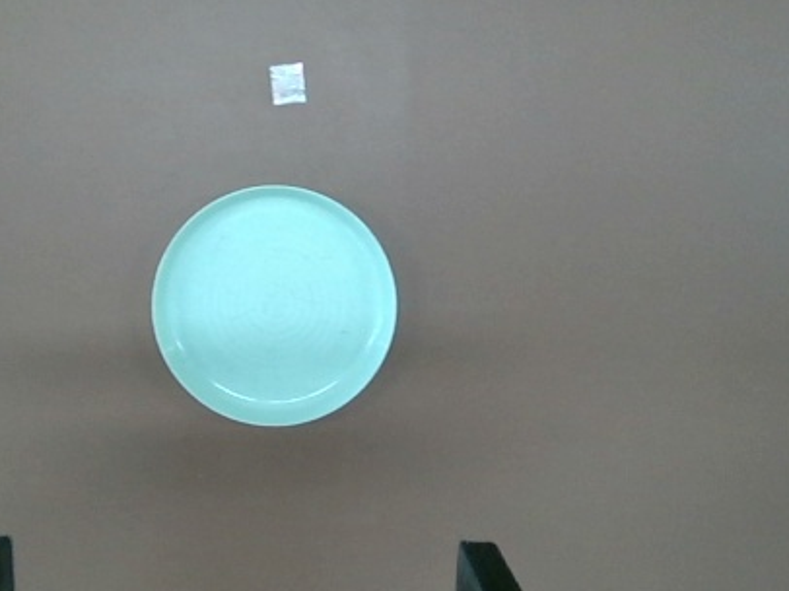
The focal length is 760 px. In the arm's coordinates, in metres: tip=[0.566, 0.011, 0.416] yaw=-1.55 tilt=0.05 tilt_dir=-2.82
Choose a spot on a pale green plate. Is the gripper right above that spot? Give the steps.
Pale green plate: pixel (273, 304)
Where the gripper would land: (263, 276)
Offset right in the picture: about 0.007 m
Offset up in the picture: about -0.022 m
Picture right, in the arm's axes = (cos(yaw), sin(yaw)) = (cos(-1.55), sin(-1.55)) = (0.021, -1.000)
Picture up, in the arm's axes = (-sin(yaw), cos(yaw)) = (1.000, 0.021)
Move = offset right * picture right + offset up * picture up = 0.007 * (0.021, -1.000) + (-0.022) * (1.000, 0.021) = (-0.022, -0.007) m
Target = tip + move = (0.566, 0.011) + (-0.022, -0.007) = (0.544, 0.004) m
Distance to move = sqrt((-0.022)^2 + (-0.007)^2) = 0.023 m
Lined up (within 0.02 m)? 0.023 >= 0.02, so no
